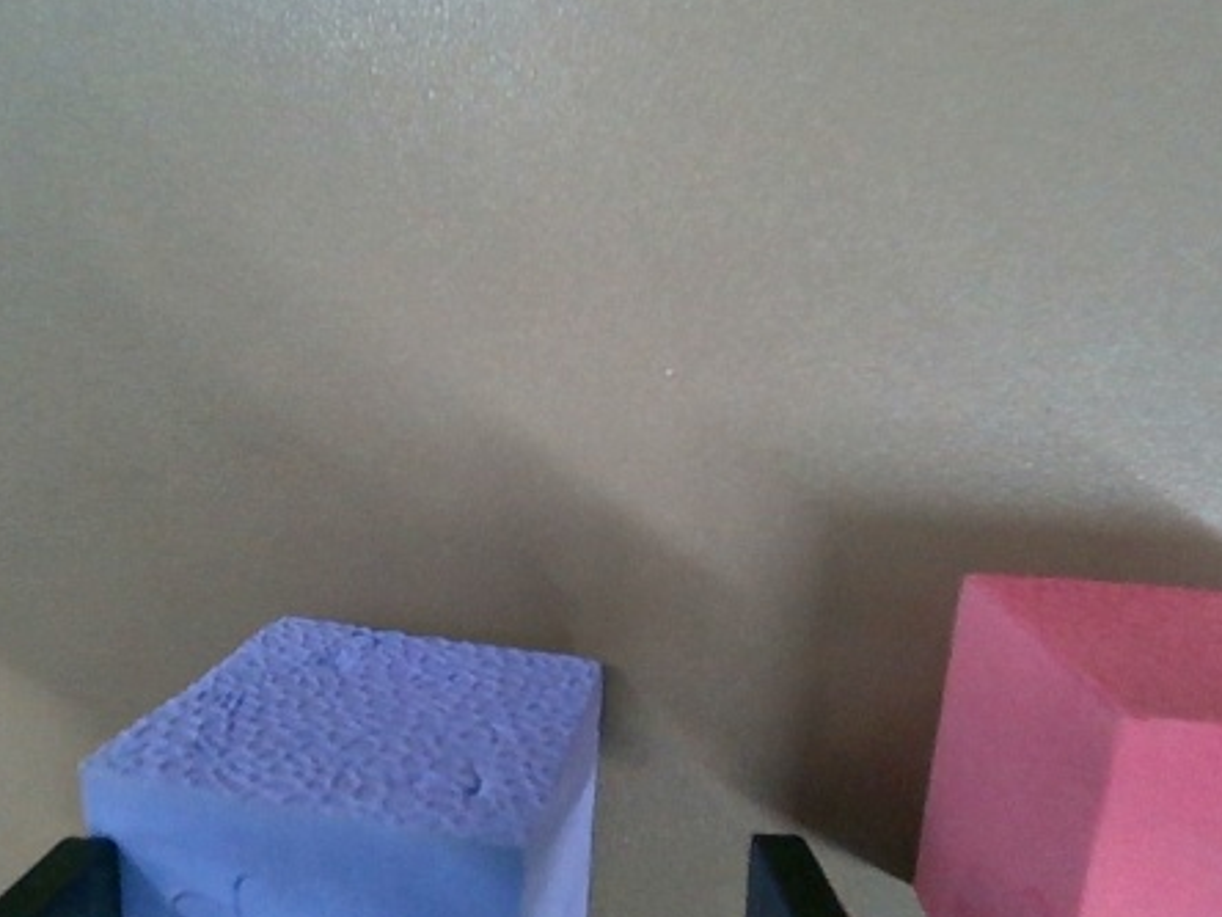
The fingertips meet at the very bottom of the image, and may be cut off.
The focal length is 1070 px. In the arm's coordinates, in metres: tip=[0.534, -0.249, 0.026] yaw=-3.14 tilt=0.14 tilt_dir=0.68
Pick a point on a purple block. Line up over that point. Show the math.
Purple block: pixel (350, 821)
Going straight down, the gripper lands at: (437, 886)
Offset right in the image ≈ -0.004 m
Offset up in the image ≈ 0.027 m
Image right, in the arm's axes = (cos(yaw), sin(yaw)) = (cos(-3.14), sin(-3.14)) = (-1.000, -0.002)
Image up, in the arm's axes = (-sin(yaw), cos(yaw)) = (0.002, -1.000)
Move = offset right × image right + offset up × image up = -0.004 × (-1.000, -0.002) + 0.027 × (0.002, -1.000) = (0.004, -0.027) m
Target = tip + move = (0.534, -0.249) + (0.004, -0.027) = (0.538, -0.276) m
Length of the move = √(0.004² + (-0.027)²) = 0.027 m
Lined up before moving (within 0.02 m)? 0.027 ≥ 0.02, so no
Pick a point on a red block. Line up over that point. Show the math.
Red block: pixel (1146, 857)
Going straight down, the gripper lands at: (437, 886)
Offset right in the image ≈ 0.089 m
Offset up in the image ≈ 0.025 m
Image right, in the arm's axes = (cos(yaw), sin(yaw)) = (cos(-3.14), sin(-3.14)) = (-1.000, -0.002)
Image up, in the arm's axes = (-sin(yaw), cos(yaw)) = (0.002, -1.000)
Move = offset right × image right + offset up × image up = 0.089 × (-1.000, -0.002) + 0.025 × (0.002, -1.000) = (-0.089, -0.025) m
Target = tip + move = (0.534, -0.249) + (-0.089, -0.025) = (0.445, -0.274) m
Length of the move = √((-0.089)² + (-0.025)²) = 0.092 m
Lined up before moving (within 0.02 m)? 0.092 ≥ 0.02, so no
